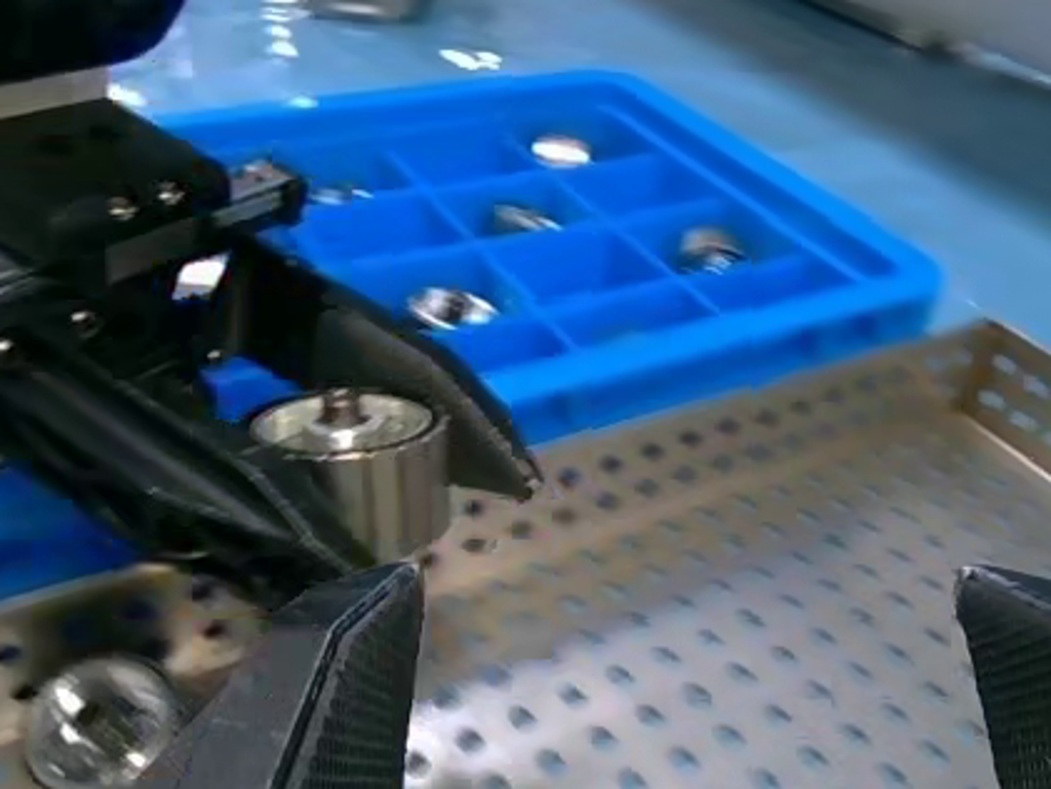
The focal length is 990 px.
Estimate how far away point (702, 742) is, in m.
0.252
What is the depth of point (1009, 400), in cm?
36.1
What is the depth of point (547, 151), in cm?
44.8
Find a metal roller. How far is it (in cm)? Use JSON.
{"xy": [378, 448], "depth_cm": 16.4}
